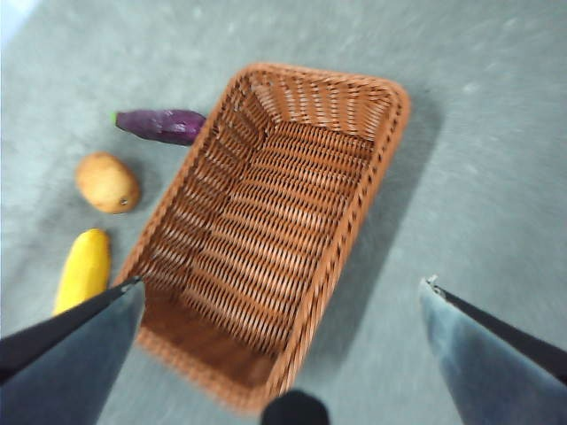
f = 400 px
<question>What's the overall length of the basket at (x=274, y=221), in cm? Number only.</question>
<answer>28.6</answer>
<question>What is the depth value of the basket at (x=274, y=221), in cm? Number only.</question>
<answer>39.4</answer>
